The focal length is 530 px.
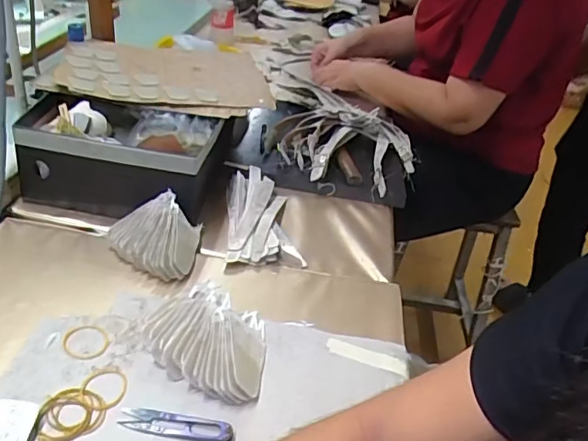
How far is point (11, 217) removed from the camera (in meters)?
0.68

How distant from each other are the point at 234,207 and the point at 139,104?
0.20 metres

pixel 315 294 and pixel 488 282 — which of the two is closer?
pixel 315 294

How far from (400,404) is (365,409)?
1.47 inches

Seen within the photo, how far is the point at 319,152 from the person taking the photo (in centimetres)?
85.3

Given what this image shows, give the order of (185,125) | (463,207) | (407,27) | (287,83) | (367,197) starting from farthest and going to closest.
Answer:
(407,27)
(463,207)
(287,83)
(367,197)
(185,125)

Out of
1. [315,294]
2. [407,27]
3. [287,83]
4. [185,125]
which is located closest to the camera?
[315,294]

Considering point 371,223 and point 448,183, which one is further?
point 448,183

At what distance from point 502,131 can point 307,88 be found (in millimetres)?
395

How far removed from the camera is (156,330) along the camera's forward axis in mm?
539

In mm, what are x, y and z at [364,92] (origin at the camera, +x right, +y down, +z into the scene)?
(148, -270, 1132)

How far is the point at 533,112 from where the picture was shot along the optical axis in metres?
1.10

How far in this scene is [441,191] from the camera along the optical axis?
1128 millimetres

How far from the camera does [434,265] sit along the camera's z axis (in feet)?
5.96

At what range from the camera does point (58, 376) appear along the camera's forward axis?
19.57 inches

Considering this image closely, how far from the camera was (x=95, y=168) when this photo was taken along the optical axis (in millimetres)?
667

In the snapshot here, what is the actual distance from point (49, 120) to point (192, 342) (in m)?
0.37

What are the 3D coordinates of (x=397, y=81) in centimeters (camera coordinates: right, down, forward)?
(21.4, -29.0, 112.5)

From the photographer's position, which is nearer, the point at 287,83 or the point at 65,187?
the point at 65,187

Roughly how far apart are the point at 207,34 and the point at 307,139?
0.63m

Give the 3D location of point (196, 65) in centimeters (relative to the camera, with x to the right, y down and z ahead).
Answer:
(-15.9, -25.5, 86.5)

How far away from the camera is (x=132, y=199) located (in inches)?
27.80

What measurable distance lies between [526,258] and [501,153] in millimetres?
1028
